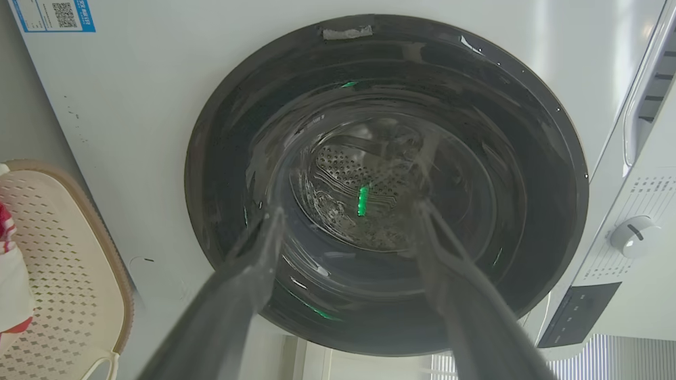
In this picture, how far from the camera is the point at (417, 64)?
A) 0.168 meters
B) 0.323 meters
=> B)
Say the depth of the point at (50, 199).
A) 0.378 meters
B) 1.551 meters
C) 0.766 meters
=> A)
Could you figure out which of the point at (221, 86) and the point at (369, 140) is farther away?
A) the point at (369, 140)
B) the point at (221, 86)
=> A)
